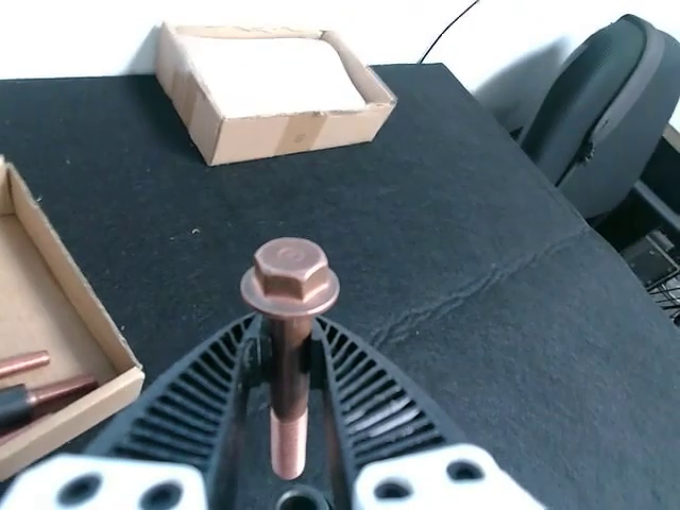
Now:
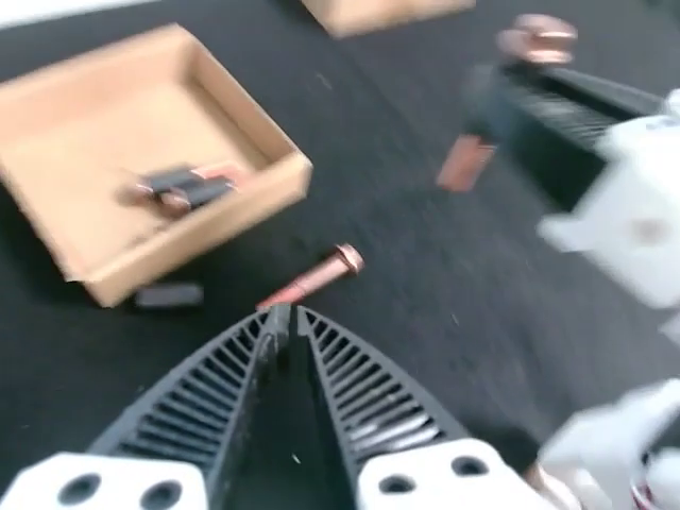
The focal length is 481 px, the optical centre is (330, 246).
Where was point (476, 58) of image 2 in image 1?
[376, 180]
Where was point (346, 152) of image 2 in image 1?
[206, 289]
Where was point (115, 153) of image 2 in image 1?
out of view
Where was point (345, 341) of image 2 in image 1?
on the gripper
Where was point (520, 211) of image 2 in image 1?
hidden
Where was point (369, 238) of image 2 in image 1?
hidden
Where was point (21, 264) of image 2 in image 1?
out of view
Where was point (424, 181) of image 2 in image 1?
hidden
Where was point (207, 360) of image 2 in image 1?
on the gripper
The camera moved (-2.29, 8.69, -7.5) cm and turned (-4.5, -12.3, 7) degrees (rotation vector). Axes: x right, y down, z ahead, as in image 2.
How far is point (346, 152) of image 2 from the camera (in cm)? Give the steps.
Same point in image 1: (206, 289)
Lens distortion: small
Corrected for the turn = (206, 289) rotated by (4.5, 12.3, -7) degrees = (316, 258)
Parallax in y = 258 - 152 = 106 px
Pixels from centre = 258 - 246 = 12 px
Depth = (focal length * move down - pixels from centre * move ahead) / parallax = (481 * 8.69 - 12 * (-7.5)) / 106 = (4179.89 - (-90)) / 106 = 4269.89 / 106 = 40.3 cm
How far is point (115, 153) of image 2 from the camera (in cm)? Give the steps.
Same point in image 1: out of view, so can't triangulate
Estimated depth ≈ 36.1 cm
